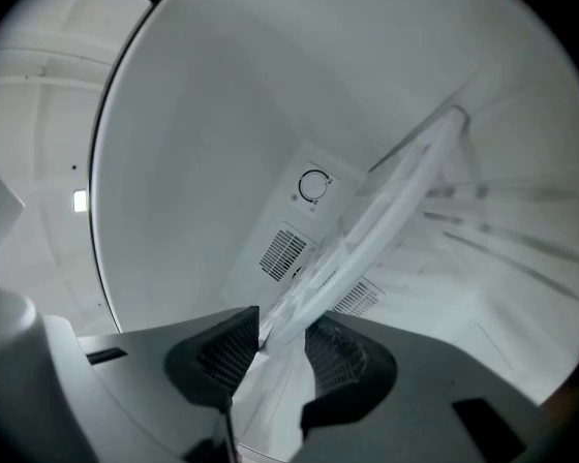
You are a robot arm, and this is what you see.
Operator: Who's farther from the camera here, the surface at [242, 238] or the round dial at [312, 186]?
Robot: the surface at [242, 238]
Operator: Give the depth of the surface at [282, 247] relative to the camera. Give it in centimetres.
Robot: 24.0 centimetres
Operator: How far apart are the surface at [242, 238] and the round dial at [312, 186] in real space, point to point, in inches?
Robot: 5.1 inches
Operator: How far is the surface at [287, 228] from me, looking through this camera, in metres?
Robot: 0.231 metres
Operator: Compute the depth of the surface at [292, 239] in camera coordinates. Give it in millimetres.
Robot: 233 millimetres
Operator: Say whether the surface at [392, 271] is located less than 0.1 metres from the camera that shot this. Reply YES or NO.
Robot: NO
